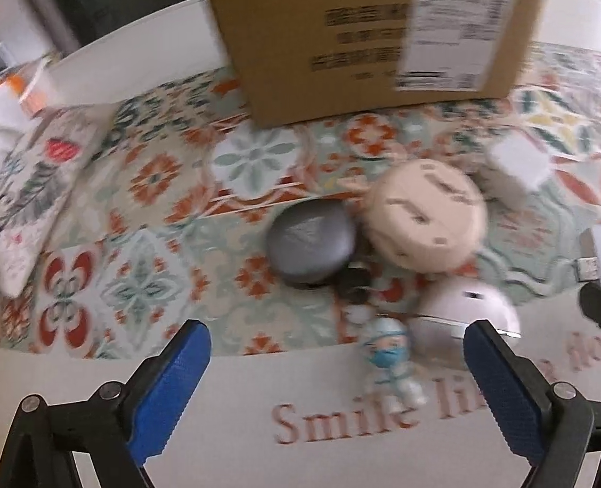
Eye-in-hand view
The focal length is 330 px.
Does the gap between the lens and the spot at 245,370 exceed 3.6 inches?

yep

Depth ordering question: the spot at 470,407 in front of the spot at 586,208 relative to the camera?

yep

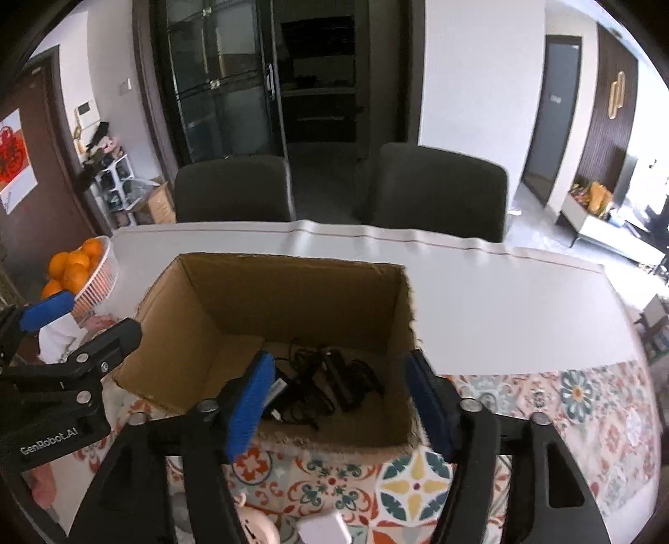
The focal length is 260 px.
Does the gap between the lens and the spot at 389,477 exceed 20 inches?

nope

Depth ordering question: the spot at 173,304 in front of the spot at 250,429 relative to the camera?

nope

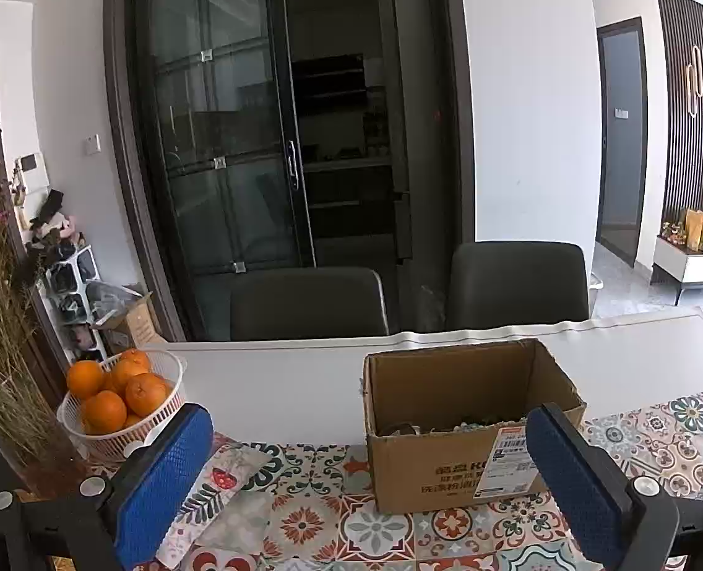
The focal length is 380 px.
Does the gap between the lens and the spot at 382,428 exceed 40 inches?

nope

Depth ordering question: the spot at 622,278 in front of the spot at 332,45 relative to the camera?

yep

